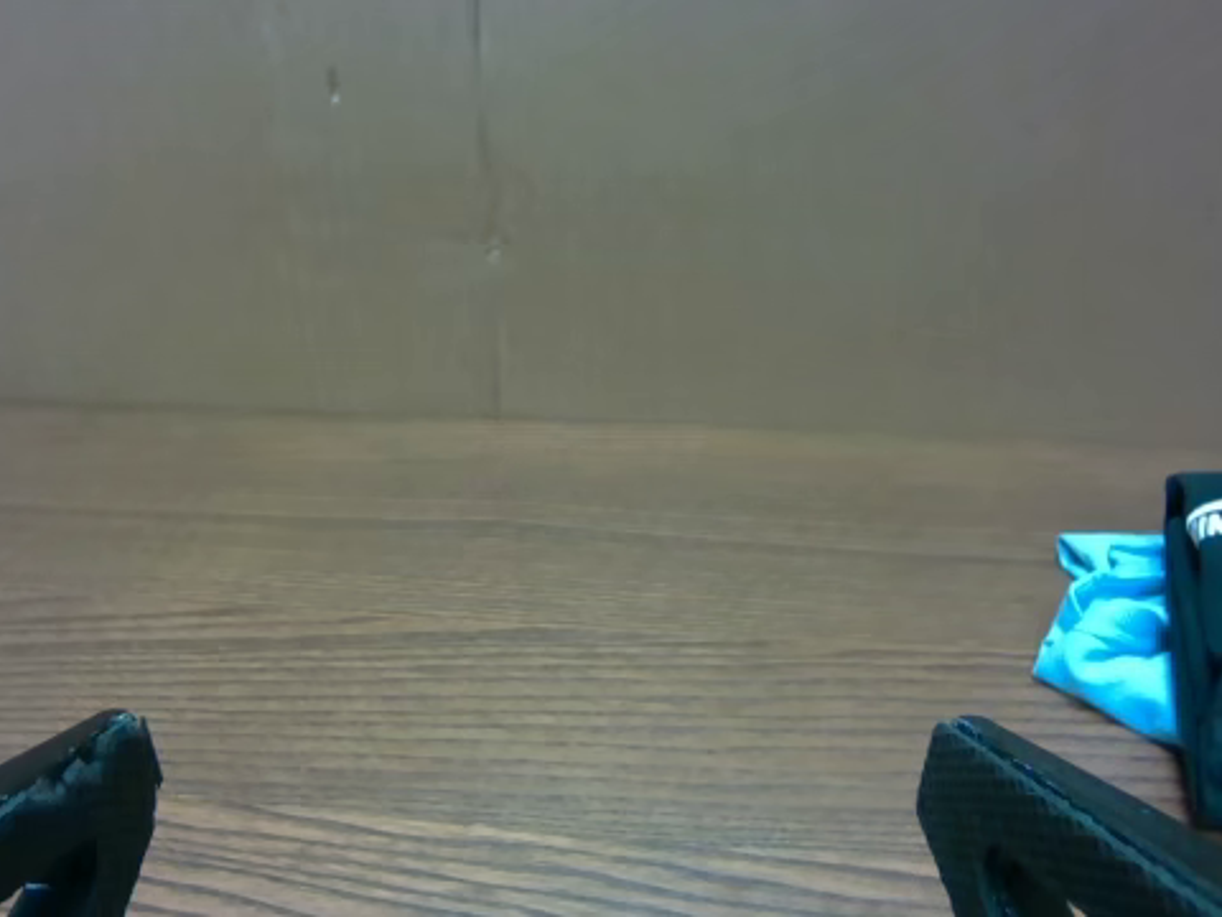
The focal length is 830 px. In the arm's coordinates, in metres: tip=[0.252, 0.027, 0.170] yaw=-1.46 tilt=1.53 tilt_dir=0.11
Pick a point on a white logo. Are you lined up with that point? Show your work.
White logo: pixel (1215, 518)
Spot straight below the gripper: below the picture
Error right in the picture ≈ 0.289 m
Error up in the picture ≈ 0.235 m
Picture right, in the arm's axes = (cos(yaw), sin(yaw)) = (cos(-1.46), sin(-1.46)) = (0.111, -0.994)
Picture up, in the arm's axes = (-sin(yaw), cos(yaw)) = (0.994, 0.111)
Move = error right * picture right + error up * picture up = 0.289 * (0.111, -0.994) + 0.235 * (0.994, 0.111) = (0.266, -0.261) m
Goal = tip + move = (0.252, 0.027) + (0.266, -0.261) = (0.518, -0.234) m
Distance to move = sqrt(0.266^2 + (-0.261)^2) = 0.373 m
Lined up (within 0.02 m)? 0.373 >= 0.02, so no
